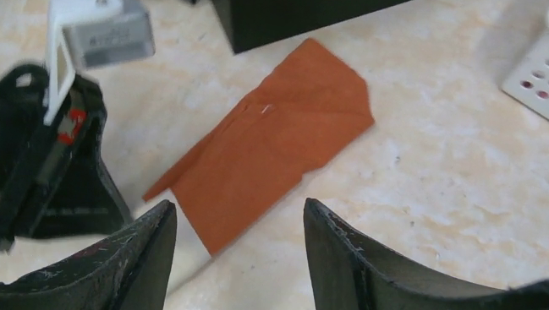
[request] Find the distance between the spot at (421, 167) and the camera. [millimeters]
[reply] approx. 321 millimeters
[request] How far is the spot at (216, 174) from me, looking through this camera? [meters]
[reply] approx. 0.300 meters
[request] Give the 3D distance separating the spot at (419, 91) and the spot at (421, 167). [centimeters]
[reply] approx. 7.8 centimeters
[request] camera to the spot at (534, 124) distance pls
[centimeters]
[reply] approx. 34.4 centimeters
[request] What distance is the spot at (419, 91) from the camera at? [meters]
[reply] approx. 0.352 meters
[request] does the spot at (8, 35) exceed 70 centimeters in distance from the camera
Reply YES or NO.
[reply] NO
